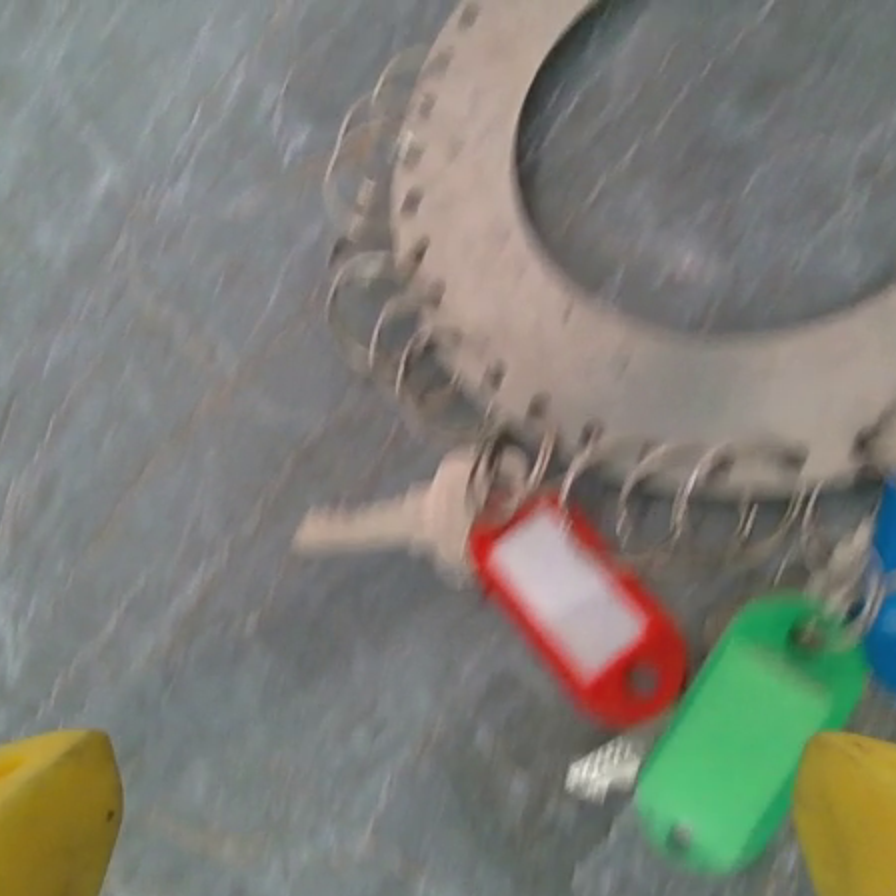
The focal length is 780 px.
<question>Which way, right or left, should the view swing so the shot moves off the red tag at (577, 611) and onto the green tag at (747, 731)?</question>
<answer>Right</answer>
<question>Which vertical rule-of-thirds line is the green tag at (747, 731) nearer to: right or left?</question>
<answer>Right</answer>
